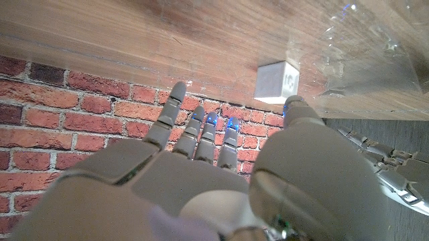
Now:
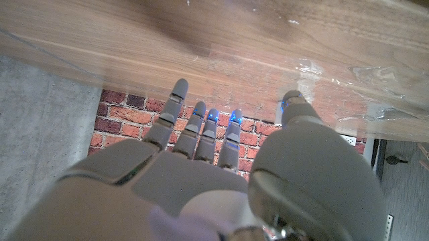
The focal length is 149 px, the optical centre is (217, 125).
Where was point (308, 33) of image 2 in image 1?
out of view
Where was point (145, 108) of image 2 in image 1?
[66, 86]
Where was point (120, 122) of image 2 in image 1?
[20, 107]
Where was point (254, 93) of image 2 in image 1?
[228, 51]
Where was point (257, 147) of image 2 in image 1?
[224, 132]
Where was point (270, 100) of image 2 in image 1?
[246, 69]
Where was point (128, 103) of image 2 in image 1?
[33, 76]
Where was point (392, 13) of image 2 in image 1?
out of view
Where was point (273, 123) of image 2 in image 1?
[239, 105]
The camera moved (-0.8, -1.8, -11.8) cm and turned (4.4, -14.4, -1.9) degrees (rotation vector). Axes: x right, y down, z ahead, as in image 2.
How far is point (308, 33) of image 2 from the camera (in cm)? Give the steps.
Same point in image 1: out of view, so can't triangulate
Estimated depth ≈ 12.6 cm
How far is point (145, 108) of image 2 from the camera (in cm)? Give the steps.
Same point in image 1: (66, 86)
Lens distortion: small
Corrected for the turn = (66, 86) rotated by (-4.4, 14.4, 1.9) degrees = (130, 100)
Disparity in x = 130 − 145 = -15 px
Pixels from centre = 130 − 217 = -87 px
Depth = (focal length × move right − pixels from centre × move ahead) / disparity = (149 × (-0.8) − (-87) × (-11.8)) / (-15) = (-119.2 − 1026.6) / (-15) = -1145.8 / (-15) = 76.4 cm
